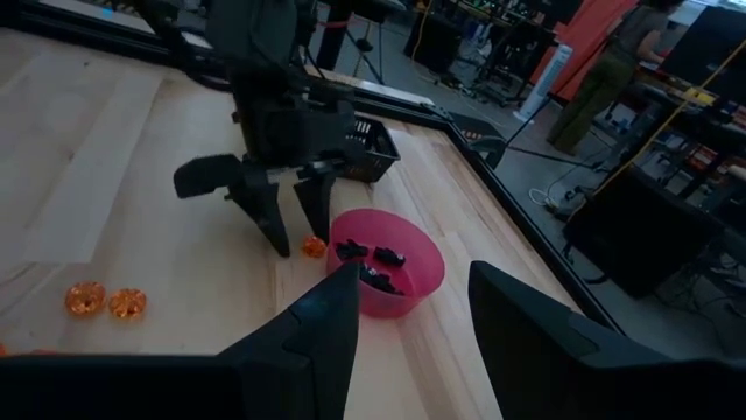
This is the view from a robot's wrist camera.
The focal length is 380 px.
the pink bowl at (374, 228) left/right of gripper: Left
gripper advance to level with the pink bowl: 29 centimeters
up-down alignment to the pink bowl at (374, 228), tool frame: Down 11 centimeters
